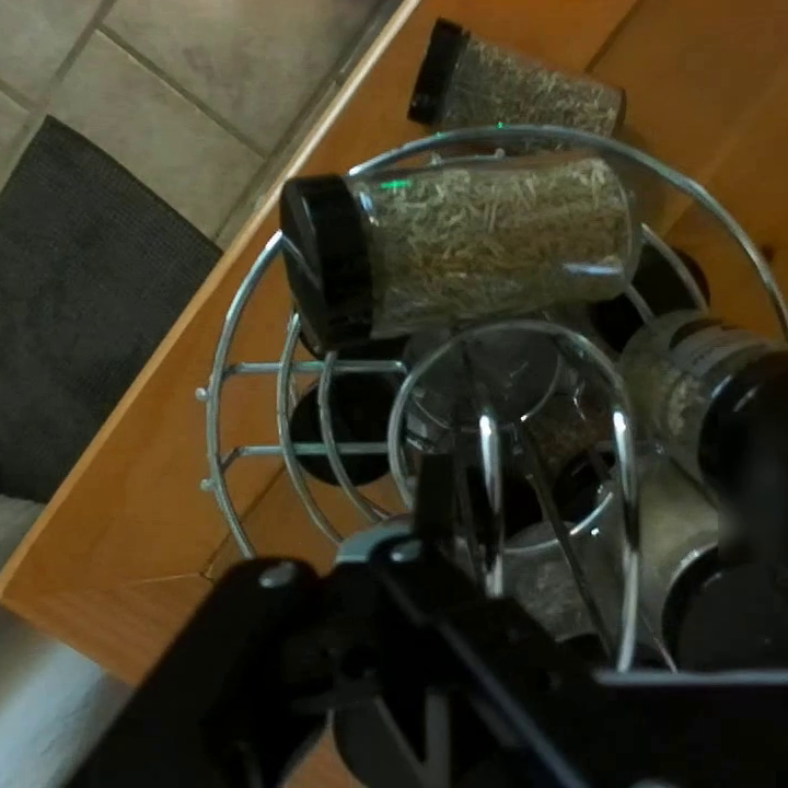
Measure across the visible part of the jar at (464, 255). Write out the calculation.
Real span ≈ 4.1 cm
Edges: (447, 164), (476, 319)
Span in pixels = √((476 - 447)² + (319 - 164)²) = 158 px
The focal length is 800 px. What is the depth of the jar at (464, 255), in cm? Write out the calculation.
Distance from the camera = focal length × real span / span in pixels = 800 × 4.1 / 158 = 20.8 cm
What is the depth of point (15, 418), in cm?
129.0
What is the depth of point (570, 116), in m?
0.35
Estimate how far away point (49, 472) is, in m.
1.31
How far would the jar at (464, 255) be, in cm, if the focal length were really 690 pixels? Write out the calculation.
Distance from the camera = focal length × real span / span in pixels = 690 × 4.1 / 158 = 17.9 cm
